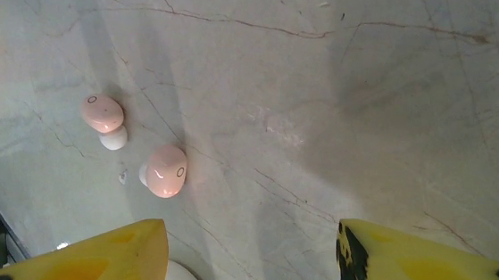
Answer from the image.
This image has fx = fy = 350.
Tell me the width of the earbud located at (102, 112) in the real world. Use a full sentence.
Answer: Edge to edge, the earbud located at (102, 112) spans 1.4 centimeters.
What would a ruler say the earbud located at (102, 112) is, lengthwise? Use a full sentence.
Answer: From one end to the other, the earbud located at (102, 112) is roughly 2.6 centimeters.
the depth at the earbud located at (102, 112)? Use a full sentence.
Answer: The earbud located at (102, 112) appears at a camera distance of 15.5 centimeters.
